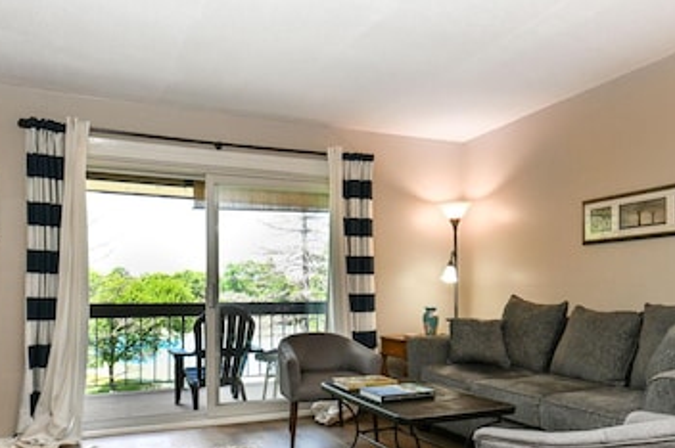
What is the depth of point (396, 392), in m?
2.76
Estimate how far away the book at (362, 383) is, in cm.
312.7
